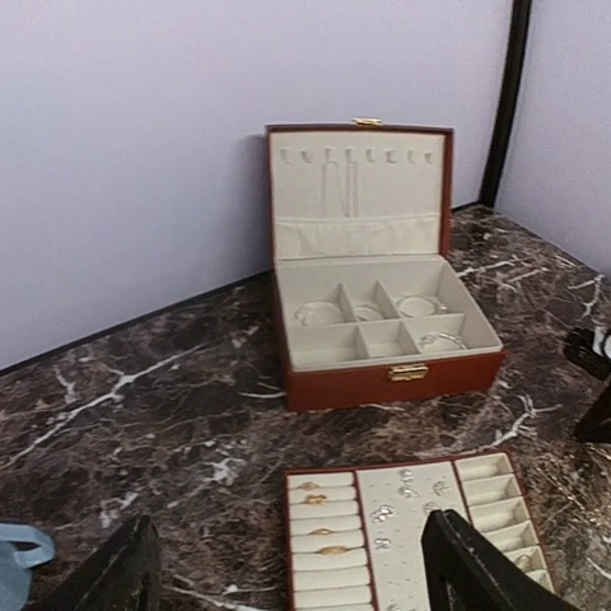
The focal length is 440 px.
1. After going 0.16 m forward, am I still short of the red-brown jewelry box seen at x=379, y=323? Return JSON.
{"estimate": true}
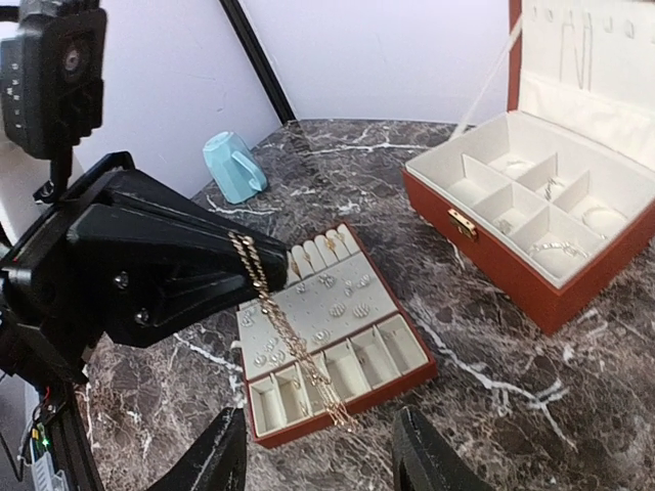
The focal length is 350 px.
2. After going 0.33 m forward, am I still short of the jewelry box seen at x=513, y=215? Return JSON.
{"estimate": false}
